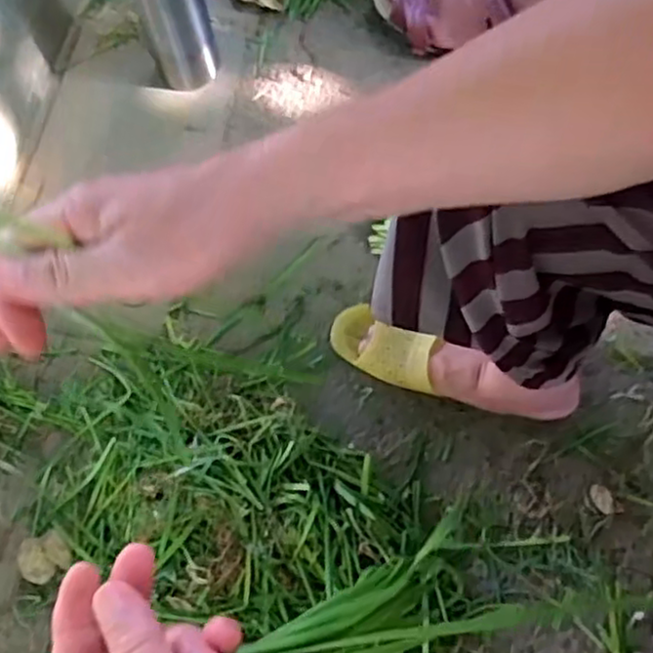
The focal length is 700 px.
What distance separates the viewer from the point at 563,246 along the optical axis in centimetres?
40.8

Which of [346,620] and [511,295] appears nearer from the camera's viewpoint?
[346,620]

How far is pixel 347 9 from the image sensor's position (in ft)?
3.11

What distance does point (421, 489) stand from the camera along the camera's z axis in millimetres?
758

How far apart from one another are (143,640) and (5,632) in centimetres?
55.7

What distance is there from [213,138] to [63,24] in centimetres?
26.7

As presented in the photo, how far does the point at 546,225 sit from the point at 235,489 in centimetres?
44.7

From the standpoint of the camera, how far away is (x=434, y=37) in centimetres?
92.6

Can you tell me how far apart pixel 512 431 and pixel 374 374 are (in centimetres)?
16.5

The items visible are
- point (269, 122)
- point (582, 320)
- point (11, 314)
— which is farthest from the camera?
point (269, 122)

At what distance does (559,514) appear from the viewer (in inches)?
29.74

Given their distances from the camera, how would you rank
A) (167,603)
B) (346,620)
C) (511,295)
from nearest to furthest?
1. (346,620)
2. (511,295)
3. (167,603)

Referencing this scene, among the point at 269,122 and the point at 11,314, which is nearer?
the point at 11,314

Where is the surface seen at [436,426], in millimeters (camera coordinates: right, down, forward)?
(121, 113, 785)

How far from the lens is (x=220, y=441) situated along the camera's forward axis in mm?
734

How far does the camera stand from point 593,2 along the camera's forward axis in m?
0.33

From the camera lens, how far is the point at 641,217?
0.38m

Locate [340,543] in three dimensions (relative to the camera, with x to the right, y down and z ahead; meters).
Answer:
(0.013, 0.220, 0.700)

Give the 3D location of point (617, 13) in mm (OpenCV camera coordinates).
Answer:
(126, -136, 320)

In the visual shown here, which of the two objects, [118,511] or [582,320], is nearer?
[582,320]

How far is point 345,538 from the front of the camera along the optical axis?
2.302 feet

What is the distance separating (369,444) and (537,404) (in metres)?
0.18

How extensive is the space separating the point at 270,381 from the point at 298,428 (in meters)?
0.08
